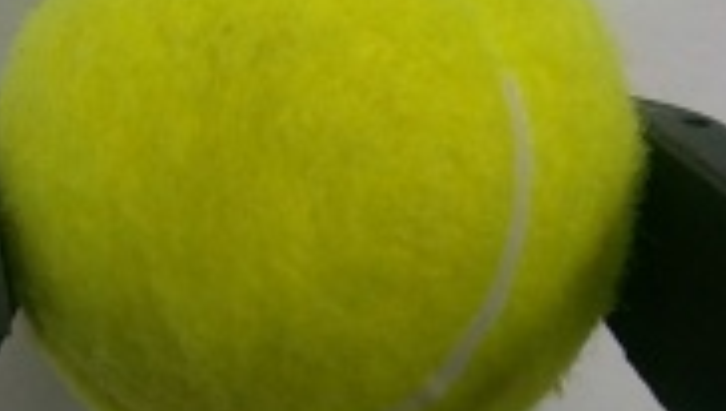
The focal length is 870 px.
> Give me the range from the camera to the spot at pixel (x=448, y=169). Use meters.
0.062 meters
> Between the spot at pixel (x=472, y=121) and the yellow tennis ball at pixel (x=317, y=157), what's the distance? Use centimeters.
1.1 centimeters
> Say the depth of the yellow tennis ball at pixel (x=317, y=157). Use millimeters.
60 millimeters
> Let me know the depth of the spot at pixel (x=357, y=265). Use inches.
2.4 inches
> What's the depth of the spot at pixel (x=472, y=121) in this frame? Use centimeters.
6.3 centimeters
